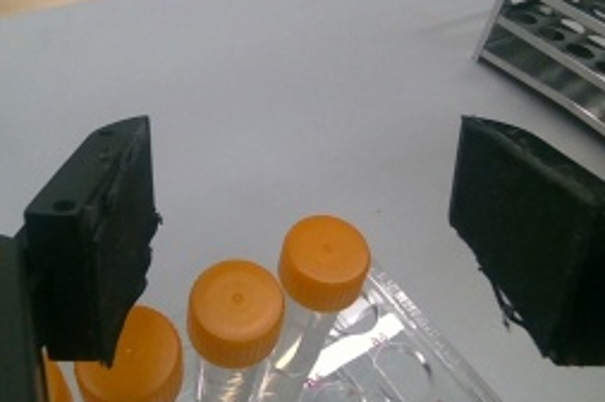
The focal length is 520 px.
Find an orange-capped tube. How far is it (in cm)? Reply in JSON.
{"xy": [235, 300], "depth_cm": 11.1}
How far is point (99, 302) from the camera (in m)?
0.072
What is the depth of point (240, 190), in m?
0.293
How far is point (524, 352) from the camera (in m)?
0.237
